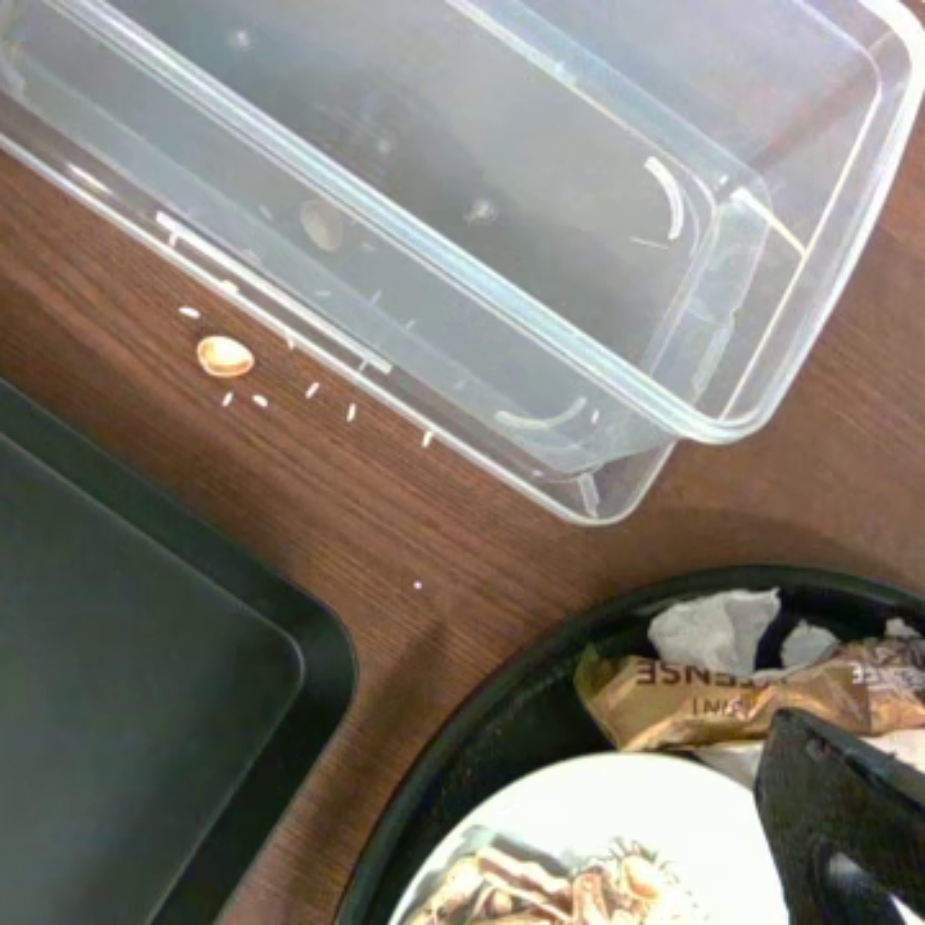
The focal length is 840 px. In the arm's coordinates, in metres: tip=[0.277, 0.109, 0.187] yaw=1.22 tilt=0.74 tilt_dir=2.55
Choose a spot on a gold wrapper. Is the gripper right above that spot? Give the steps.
Gold wrapper: at (887, 684)
Spot straight below the gripper: (234, 710)
Error right in the picture ≈ 0.219 m
Error up in the picture ≈ 0.009 m
Picture right, in the arm's axes = (cos(yaw), sin(yaw)) = (cos(1.22), sin(1.22)) = (0.344, 0.939)
Picture up, in the arm's axes = (-sin(yaw), cos(yaw)) = (-0.939, 0.344)
Move = error right · picture right + error up · picture up = 0.219 · (0.344, 0.939) + 0.009 · (-0.939, 0.344) = (0.067, 0.209) m
New position = tip + move = (0.277, 0.109) + (0.067, 0.209) = (0.344, 0.318) m
Distance to move = √(0.067² + 0.209²) = 0.219 m
Lined up (within 0.02 m)? 0.219 ≥ 0.02, so no
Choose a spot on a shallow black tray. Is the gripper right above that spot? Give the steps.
Shallow black tray: at (522, 728)
Spot straight below the gripper: (234, 710)
Error right in the picture ≈ 0.102 m
Error up in the picture ≈ -0.006 m
Picture right, in the arm's axes = (cos(yaw), sin(yaw)) = (cos(1.22), sin(1.22)) = (0.344, 0.939)
Picture up, in the arm's axes = (-sin(yaw), cos(yaw)) = (-0.939, 0.344)
Move = error right · picture right + error up · picture up = 0.102 · (0.344, 0.939) + (-0.006) · (-0.939, 0.344) = (0.041, 0.094) m
New position = tip + move = (0.277, 0.109) + (0.041, 0.094) = (0.318, 0.203) m
Distance to move = √(0.041² + 0.094²) = 0.103 m
Lined up (within 0.02 m)? 0.103 ≥ 0.02, so no
